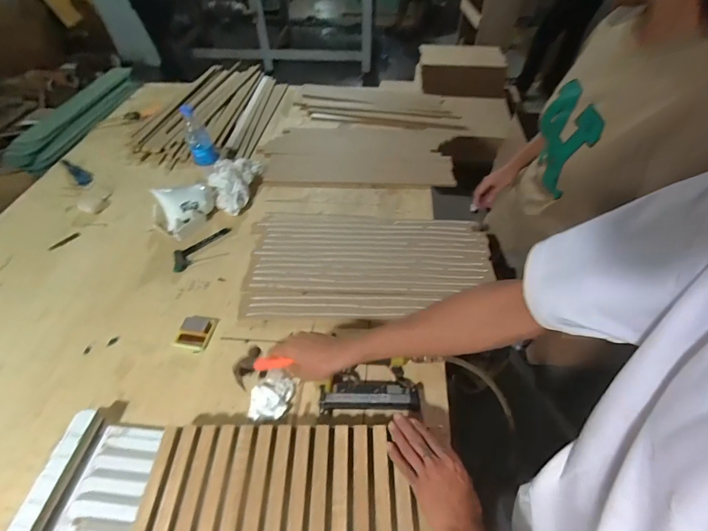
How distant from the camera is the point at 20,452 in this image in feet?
1.909

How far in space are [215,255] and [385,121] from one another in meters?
0.785

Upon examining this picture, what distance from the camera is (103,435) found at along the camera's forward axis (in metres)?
0.578

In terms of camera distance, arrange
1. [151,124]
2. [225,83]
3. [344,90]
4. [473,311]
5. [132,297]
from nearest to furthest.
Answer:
[473,311]
[132,297]
[151,124]
[344,90]
[225,83]

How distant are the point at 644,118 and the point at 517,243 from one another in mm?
523

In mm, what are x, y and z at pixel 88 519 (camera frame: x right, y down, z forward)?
(-392, 375, 507)

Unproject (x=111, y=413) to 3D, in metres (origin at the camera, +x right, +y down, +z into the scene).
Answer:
(-0.427, 0.261, 0.605)

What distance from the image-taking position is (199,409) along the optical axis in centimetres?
62.8

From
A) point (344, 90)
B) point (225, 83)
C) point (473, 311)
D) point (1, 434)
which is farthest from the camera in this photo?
point (225, 83)

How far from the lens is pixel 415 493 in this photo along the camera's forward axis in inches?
18.54

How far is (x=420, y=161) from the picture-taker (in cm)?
139.7

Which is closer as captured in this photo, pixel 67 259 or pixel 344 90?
pixel 67 259

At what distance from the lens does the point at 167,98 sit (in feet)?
4.787

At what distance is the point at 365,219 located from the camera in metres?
0.932

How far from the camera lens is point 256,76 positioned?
5.041ft

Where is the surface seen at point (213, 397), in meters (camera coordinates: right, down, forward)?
(-0.261, 0.245, 0.641)

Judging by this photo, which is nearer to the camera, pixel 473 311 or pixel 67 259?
pixel 473 311

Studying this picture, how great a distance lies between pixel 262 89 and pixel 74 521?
156.7 centimetres

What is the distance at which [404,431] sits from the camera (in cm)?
51.9

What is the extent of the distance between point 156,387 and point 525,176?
95.3cm

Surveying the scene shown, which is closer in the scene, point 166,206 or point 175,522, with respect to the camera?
point 175,522

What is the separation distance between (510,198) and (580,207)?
1.094 ft

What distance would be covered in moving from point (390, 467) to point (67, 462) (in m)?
0.492
